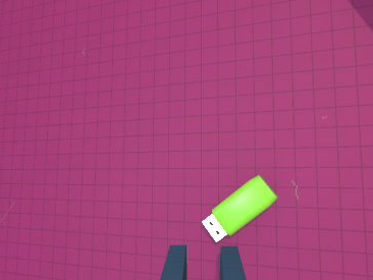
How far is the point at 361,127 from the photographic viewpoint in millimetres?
149

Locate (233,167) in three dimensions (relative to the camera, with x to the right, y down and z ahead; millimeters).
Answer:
(28, 17, 170)

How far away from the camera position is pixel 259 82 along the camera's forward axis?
6.71 inches

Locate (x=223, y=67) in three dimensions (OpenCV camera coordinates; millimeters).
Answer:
(24, -45, 179)

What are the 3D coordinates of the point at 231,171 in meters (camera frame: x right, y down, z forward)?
(0.027, 0.019, 0.170)

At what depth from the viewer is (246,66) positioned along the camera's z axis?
0.174 m

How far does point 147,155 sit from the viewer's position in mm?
190

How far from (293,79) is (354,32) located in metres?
0.040

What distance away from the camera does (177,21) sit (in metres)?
0.194

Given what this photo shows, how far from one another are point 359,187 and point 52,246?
0.663ft

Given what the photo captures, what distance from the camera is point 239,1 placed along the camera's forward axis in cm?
18.1

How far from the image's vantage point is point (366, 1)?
15.6 cm

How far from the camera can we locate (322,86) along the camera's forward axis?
0.518 feet

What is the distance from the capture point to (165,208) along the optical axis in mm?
181
